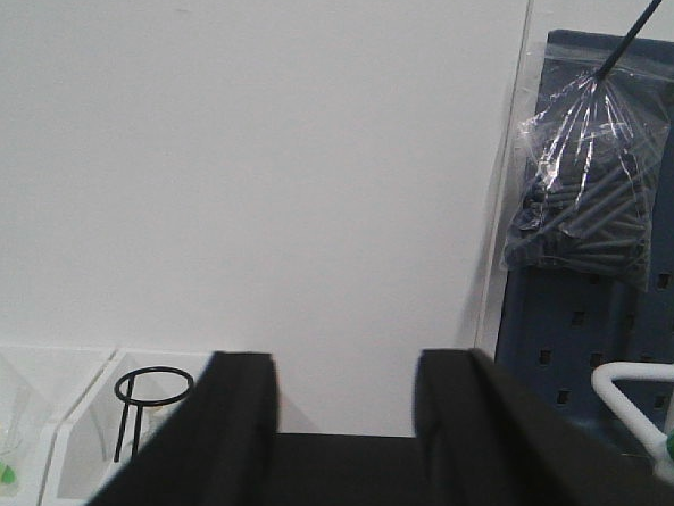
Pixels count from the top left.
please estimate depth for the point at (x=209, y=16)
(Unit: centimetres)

64.4 cm

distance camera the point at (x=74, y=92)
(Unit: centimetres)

65.5 cm

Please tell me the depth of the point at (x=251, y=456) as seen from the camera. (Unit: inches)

3.4 in

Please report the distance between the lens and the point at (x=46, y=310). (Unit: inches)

28.4 in

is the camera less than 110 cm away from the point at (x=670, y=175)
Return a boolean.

true

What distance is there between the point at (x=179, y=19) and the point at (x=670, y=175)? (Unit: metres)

0.619 m

